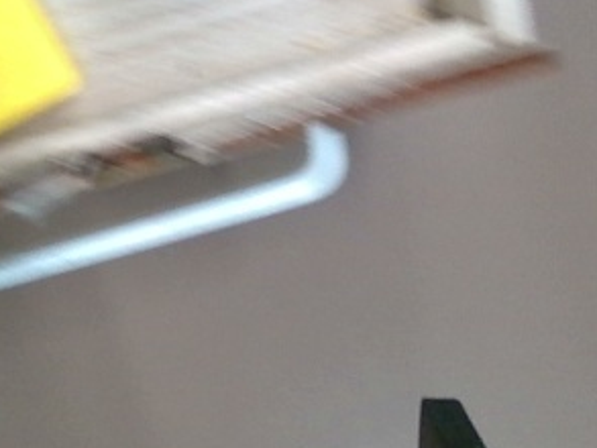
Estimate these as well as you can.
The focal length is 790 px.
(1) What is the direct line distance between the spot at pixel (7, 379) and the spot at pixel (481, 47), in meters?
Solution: approx. 0.339 m
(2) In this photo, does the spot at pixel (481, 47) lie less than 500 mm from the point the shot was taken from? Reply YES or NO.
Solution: YES
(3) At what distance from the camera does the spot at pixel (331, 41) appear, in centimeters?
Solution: approx. 34.3 cm
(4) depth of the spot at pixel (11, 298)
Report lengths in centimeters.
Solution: approx. 46.4 cm
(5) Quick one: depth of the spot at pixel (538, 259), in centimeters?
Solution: approx. 53.3 cm
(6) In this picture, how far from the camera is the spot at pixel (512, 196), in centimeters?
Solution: approx. 51.9 cm
